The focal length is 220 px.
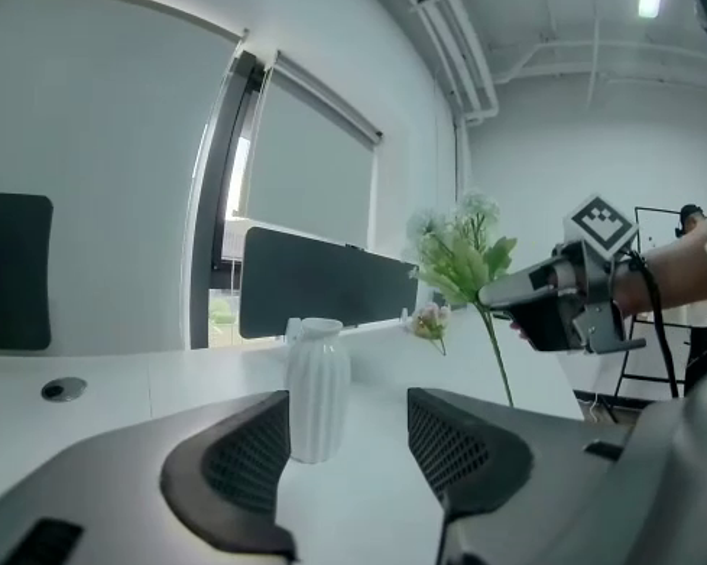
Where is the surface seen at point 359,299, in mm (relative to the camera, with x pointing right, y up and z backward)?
(18, -55, -683)

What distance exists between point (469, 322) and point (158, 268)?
4.074 feet

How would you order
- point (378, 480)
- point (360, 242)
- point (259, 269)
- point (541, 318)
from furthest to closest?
point (360, 242) → point (259, 269) → point (541, 318) → point (378, 480)

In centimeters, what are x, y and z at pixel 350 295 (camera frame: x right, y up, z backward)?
(-0.9, -3.9, -64.7)

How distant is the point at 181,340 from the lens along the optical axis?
1.516 ft

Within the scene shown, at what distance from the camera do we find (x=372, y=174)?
44.72 inches

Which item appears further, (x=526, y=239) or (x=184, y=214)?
(x=526, y=239)

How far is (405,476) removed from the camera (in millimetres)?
152

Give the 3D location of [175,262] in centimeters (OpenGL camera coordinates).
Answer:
(-43.8, 5.2, -44.8)

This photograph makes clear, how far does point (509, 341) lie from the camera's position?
683 millimetres

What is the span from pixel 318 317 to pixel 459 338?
473 mm

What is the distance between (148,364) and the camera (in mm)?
260

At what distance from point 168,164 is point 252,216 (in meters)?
0.29

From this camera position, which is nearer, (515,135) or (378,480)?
(378,480)

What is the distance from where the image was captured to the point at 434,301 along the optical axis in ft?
4.79

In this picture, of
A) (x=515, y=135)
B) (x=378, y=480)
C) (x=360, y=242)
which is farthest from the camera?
(x=515, y=135)

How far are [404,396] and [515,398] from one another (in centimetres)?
19.3

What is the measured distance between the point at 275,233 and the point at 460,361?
20.05 inches

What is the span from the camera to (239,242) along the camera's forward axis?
0.69 meters

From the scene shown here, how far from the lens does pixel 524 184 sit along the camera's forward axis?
174.9cm

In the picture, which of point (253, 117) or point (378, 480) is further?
point (253, 117)

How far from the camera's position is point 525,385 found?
334mm

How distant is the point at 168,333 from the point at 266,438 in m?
0.57
